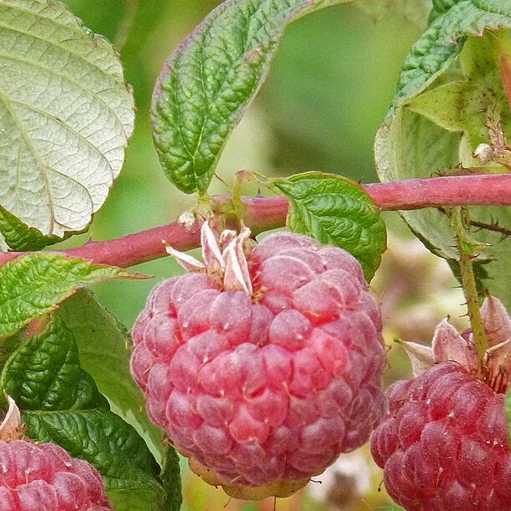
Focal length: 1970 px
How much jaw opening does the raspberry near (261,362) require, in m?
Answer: Approx. 0.020 m.
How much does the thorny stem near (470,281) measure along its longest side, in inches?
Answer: Approx. 0.5 in.
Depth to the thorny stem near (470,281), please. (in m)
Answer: Approx. 0.170 m.
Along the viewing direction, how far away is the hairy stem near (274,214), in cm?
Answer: Approx. 16.6 cm.
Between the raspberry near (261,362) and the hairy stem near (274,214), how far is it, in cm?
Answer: Approx. 2.1 cm.
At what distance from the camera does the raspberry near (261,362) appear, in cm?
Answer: Approx. 14.9 cm.
